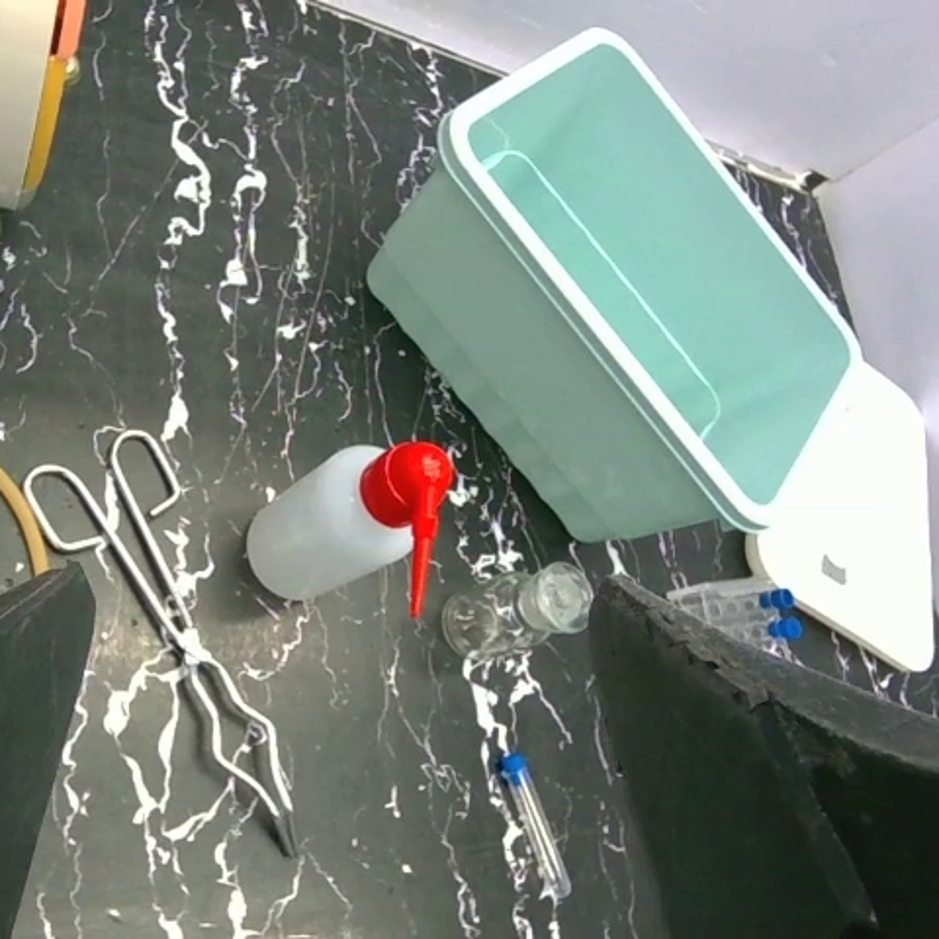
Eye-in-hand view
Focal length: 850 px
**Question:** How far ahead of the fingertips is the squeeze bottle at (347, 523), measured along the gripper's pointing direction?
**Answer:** approx. 149 mm

